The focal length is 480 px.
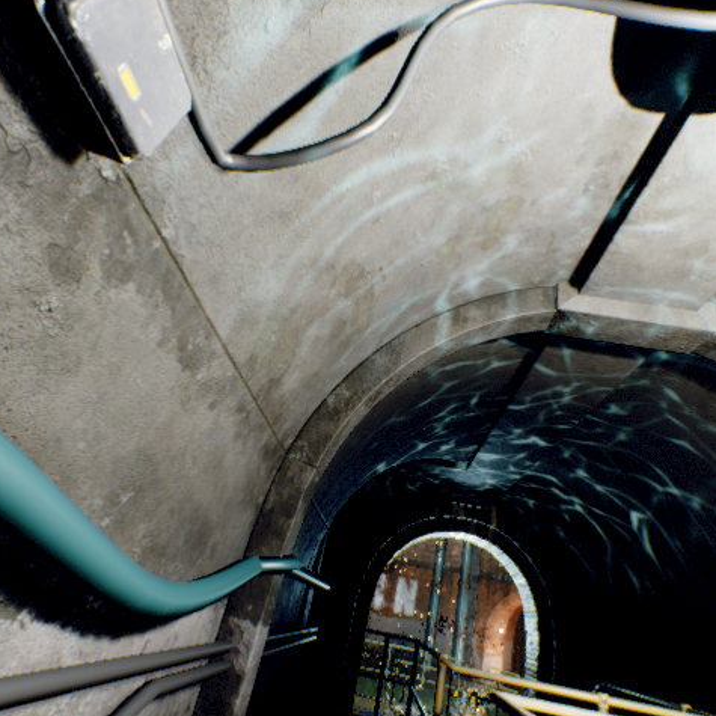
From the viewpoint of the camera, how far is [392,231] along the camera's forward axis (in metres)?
2.45

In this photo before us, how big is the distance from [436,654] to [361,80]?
3907 millimetres

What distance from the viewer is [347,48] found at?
1.58m

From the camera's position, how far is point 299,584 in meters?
4.67

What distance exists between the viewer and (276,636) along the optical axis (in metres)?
3.45

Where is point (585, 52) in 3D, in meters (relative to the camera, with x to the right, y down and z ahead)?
(0.94, -1.25, 2.09)

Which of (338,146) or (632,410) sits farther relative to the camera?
(632,410)

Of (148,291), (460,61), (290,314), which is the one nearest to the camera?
(148,291)

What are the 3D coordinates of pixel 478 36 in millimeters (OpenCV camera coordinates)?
(442, -1156, 1862)

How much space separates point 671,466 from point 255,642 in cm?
463

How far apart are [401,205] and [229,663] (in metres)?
2.48

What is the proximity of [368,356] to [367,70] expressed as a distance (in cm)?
188

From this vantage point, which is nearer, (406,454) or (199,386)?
(199,386)

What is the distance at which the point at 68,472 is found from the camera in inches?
47.4

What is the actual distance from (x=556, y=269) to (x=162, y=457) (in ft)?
9.36

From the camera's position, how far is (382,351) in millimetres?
3323

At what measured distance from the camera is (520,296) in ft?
11.5

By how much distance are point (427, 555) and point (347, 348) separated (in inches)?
888

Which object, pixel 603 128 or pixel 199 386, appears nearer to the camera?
pixel 199 386

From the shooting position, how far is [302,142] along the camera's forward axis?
65.7 inches

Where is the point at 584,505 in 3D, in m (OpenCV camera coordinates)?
(3.39, 2.23, 6.94)

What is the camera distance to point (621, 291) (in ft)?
10.9

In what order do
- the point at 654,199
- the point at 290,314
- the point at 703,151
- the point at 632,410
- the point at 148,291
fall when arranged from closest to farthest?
the point at 148,291 < the point at 290,314 < the point at 703,151 < the point at 654,199 < the point at 632,410
